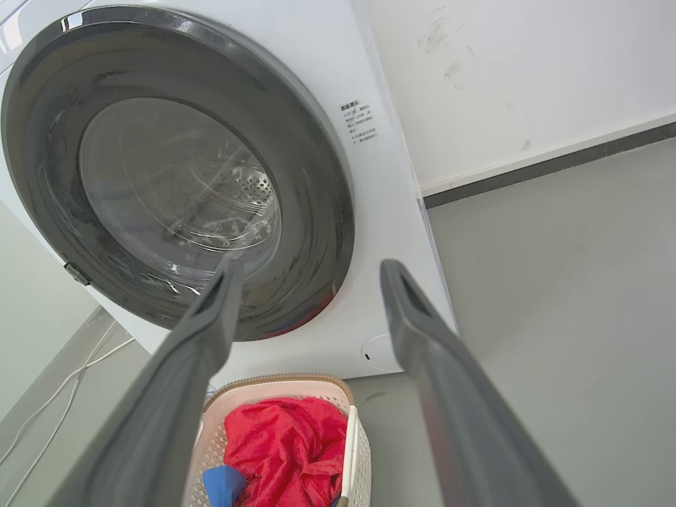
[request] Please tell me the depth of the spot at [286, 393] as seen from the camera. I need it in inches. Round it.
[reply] 24 in.
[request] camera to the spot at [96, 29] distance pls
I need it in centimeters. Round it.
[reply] 31 cm.
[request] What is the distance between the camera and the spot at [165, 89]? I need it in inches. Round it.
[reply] 14 in.
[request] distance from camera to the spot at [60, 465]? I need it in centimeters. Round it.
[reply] 81 cm.
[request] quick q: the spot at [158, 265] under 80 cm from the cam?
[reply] Yes.
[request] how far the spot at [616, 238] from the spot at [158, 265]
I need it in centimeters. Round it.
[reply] 92 cm.
